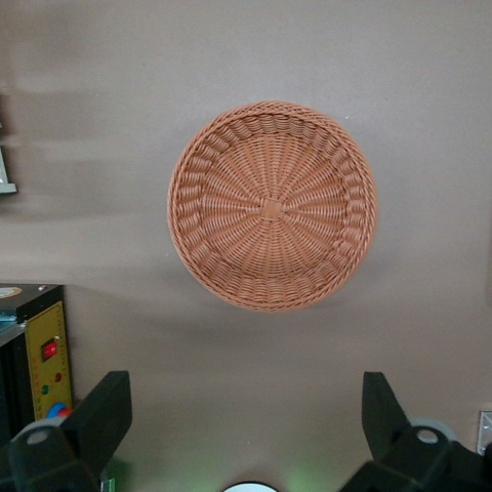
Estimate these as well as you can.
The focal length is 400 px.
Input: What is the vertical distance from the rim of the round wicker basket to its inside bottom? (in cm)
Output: ~4.6 centimetres
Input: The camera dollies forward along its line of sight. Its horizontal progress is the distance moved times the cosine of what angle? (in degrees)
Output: ~78°
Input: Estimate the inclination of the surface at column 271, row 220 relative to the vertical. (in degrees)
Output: ~89°
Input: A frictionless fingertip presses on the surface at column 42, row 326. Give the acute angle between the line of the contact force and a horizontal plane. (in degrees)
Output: ~2°
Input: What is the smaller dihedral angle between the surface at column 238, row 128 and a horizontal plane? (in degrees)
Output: ~58°
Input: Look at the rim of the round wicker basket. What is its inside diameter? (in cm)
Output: ~27.6 centimetres
